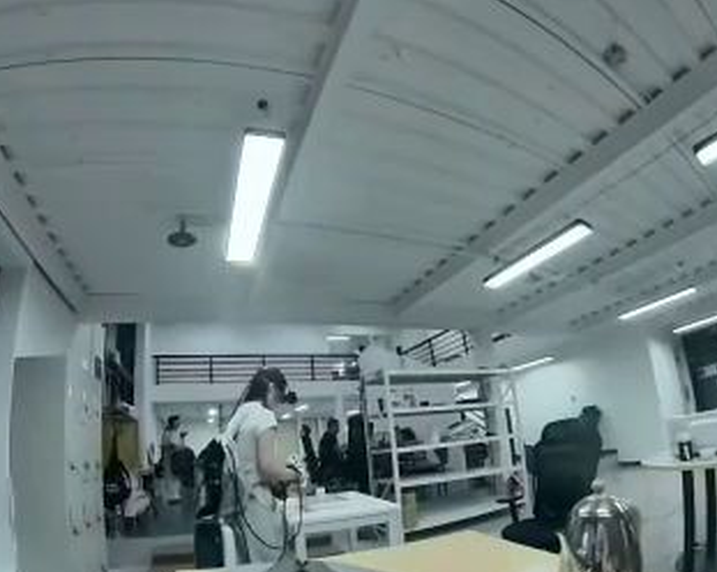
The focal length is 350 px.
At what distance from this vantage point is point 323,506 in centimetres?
164.1

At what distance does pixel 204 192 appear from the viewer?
7.593 feet

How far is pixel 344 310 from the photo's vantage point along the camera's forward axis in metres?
4.26

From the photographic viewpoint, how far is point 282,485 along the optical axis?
1352 millimetres

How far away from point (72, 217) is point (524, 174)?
10.926 feet

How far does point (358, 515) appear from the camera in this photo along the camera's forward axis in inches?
56.37

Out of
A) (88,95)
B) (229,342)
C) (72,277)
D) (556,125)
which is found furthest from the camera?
(229,342)

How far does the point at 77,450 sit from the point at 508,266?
12.675 feet

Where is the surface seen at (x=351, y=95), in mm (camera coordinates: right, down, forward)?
(-17, -1041, 1899)

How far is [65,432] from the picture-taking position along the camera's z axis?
1.61m

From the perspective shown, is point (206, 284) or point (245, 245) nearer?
point (245, 245)

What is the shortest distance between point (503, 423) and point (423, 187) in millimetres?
3163

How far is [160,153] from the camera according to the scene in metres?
1.92

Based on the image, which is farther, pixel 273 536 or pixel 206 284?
pixel 206 284

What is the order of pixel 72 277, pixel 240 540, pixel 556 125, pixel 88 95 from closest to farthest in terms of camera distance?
pixel 240 540 → pixel 88 95 → pixel 556 125 → pixel 72 277

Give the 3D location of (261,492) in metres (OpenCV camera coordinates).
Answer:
(-0.424, 0.910, 1.314)

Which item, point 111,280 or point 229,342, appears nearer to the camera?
point 111,280

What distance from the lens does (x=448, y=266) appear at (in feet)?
12.17

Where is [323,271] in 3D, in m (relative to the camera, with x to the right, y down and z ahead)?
(-0.349, -0.158, 3.607)

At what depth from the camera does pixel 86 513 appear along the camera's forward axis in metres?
1.64

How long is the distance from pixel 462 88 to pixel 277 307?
9.282ft

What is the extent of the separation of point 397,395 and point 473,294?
5.601 ft

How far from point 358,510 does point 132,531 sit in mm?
2778
